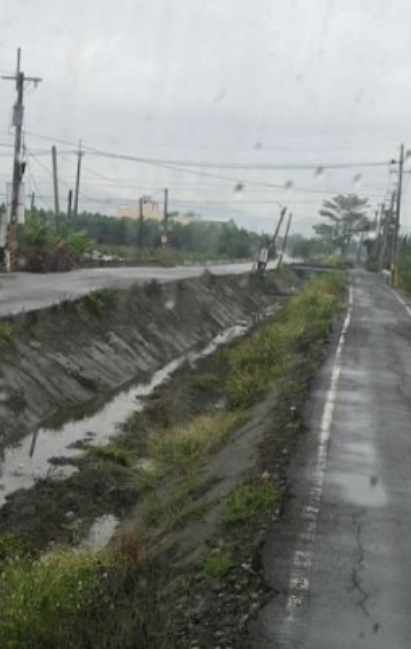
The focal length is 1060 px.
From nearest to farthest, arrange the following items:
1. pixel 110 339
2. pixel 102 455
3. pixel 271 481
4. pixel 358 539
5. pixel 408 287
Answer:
pixel 358 539 → pixel 271 481 → pixel 102 455 → pixel 110 339 → pixel 408 287

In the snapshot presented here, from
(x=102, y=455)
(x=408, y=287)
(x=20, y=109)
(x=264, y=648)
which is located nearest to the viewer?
(x=264, y=648)

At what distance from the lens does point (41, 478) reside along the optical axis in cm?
1280

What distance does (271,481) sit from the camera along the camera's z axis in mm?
9718

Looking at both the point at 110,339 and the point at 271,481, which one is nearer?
the point at 271,481

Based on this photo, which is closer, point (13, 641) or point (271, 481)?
point (13, 641)

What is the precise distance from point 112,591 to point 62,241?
35147 mm

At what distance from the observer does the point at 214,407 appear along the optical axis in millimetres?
19173

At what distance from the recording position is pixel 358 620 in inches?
246

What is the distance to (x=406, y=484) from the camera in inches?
414

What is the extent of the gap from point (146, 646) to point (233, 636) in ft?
1.66

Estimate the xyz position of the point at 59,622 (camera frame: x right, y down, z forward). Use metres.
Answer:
(-0.89, 1.80, 6.46)

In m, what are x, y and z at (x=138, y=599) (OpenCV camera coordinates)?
(-0.43, 1.76, 6.89)

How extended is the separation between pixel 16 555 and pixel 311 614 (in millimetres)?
3175

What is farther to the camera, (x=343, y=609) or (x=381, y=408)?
(x=381, y=408)

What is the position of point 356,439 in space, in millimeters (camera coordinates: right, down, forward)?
(1786, 1358, 12838)

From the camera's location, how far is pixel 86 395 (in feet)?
62.8

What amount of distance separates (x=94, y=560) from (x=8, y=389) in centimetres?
861

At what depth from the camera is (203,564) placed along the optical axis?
7.20 m

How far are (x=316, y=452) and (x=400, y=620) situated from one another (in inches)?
210

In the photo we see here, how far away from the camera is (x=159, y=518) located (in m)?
10.5

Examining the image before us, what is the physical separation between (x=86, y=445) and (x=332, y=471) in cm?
528

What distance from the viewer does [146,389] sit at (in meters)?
21.4
